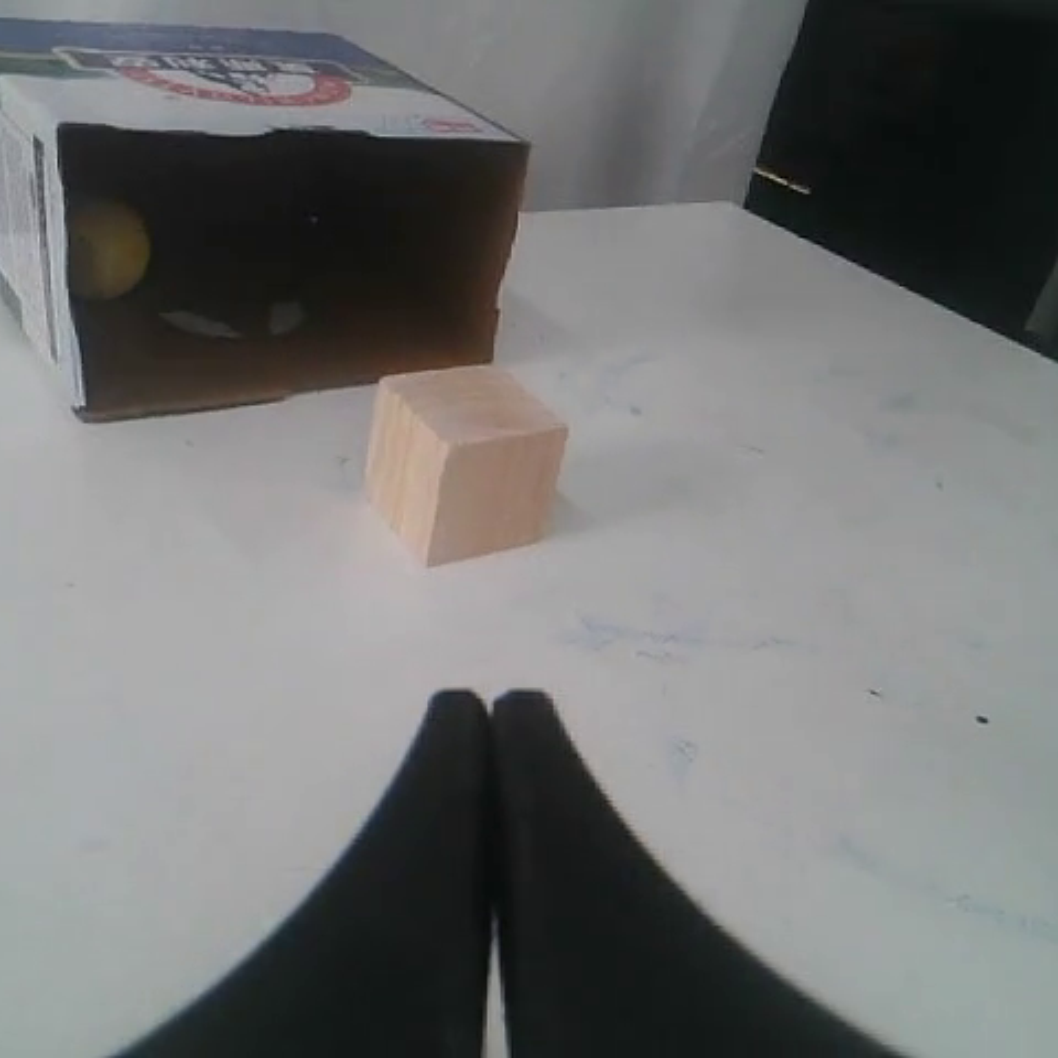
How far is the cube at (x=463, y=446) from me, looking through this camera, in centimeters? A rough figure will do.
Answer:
42
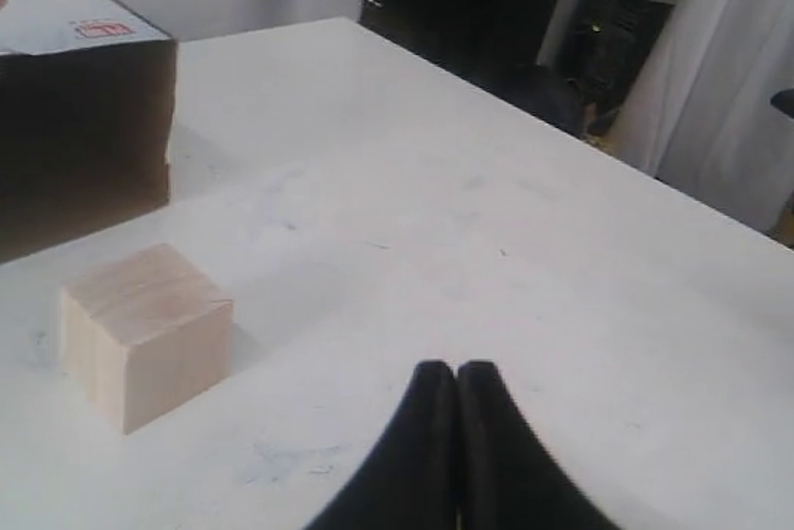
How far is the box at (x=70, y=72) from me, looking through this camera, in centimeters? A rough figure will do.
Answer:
44
